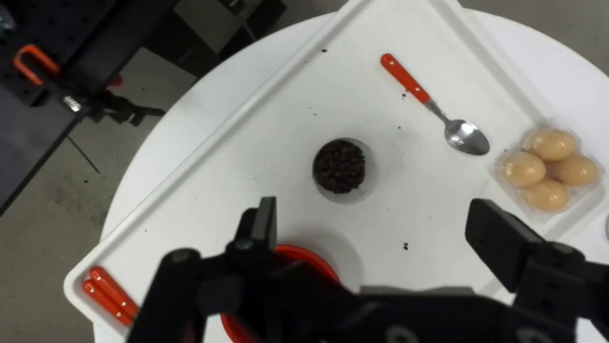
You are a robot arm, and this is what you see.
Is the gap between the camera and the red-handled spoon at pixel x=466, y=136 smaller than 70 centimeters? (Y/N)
Y
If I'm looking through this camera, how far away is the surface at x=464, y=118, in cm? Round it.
about 49 centimeters
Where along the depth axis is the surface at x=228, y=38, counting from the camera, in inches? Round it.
about 49 inches
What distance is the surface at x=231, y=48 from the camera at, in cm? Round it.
about 123 centimeters
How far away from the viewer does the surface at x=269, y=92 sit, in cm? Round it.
about 47 centimeters
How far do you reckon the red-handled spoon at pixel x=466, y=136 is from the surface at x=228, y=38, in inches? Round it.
about 39 inches
